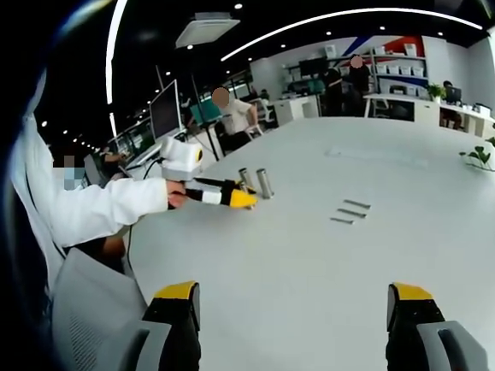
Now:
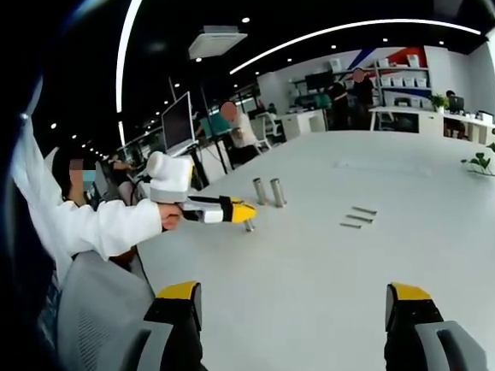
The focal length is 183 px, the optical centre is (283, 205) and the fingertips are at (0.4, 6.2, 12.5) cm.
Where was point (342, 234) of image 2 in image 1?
[335, 228]
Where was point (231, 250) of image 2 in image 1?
[221, 239]
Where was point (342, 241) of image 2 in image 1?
[334, 236]
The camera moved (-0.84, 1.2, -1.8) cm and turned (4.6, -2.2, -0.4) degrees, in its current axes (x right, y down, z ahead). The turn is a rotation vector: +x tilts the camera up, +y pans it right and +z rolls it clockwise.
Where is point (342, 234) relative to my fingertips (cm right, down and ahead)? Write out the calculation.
Same point in image 1: (335, 228)
Lens distortion: small
Without the rotation = (335, 228) rotated by (-4.6, 2.2, 0.4) degrees = (343, 244)
Parallax in y = 244 - 234 = 10 px
Pixels from centre = 244 - 205 = 39 px
Depth = (focal length * move down - pixels from centre * move ahead) / parallax = (183 * 1.2 - 39 * (-1.8)) / 10 = (219.6 - (-70.2)) / 10 = 289.8 / 10 = 29.0 cm
Right of the camera: about 9.8 cm
Down from the camera: about 4.7 cm
From the fingertips = (right, down, depth) - fingertips = (9.8, 4.7, 29.0) - (0.4, 6.2, 12.5) = (9.4, -1.5, 16.5) cm
Would the fingertips close on that exact spot? no
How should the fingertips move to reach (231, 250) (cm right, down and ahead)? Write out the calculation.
Same point in image 1: (221, 239)
Lens distortion: small
Without the rotation = (221, 239) rotated by (-4.6, 2.2, 0.4) degrees = (227, 254)
Parallax in x = 227 - 231 = -4 px, too small to triangulate
Depth: about 32.1 cm
Right of the camera: about -9.7 cm
Down from the camera: about 8.1 cm
From the fingertips = (right, down, depth) - fingertips = (-9.7, 8.1, 32.1) - (0.4, 6.2, 12.5) = (-10.1, 1.9, 19.6) cm
Would the fingertips close on that exact spot? no
